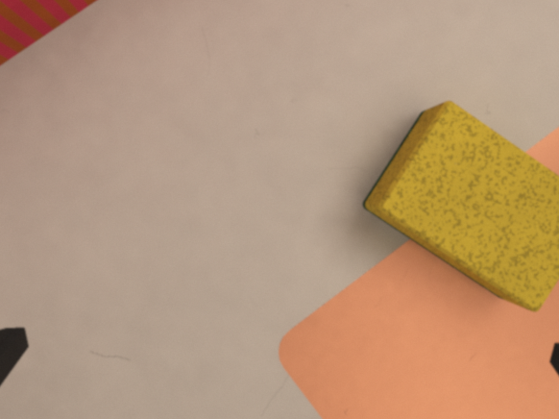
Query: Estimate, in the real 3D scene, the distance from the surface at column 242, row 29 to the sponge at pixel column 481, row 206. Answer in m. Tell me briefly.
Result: 0.171m
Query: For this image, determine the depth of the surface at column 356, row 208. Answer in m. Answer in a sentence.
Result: The camera is 0.328m from the surface at column 356, row 208.
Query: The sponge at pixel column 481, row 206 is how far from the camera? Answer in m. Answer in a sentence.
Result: It's 0.292m away.
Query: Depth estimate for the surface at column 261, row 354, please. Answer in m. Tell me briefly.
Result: Roughly 0.326m.
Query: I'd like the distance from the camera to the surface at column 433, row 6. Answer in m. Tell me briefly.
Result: Close to 0.327m.
